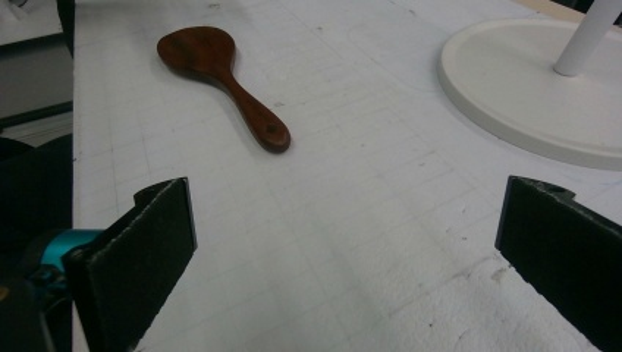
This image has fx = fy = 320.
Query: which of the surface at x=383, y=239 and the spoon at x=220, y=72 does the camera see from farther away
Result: the spoon at x=220, y=72
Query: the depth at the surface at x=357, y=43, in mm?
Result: 338mm
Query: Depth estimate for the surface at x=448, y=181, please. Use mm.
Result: 211mm
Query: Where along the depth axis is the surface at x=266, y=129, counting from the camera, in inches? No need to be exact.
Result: 9in
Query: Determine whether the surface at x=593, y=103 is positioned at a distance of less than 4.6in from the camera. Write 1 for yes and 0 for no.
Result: 0
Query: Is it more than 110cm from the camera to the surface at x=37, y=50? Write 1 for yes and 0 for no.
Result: 1
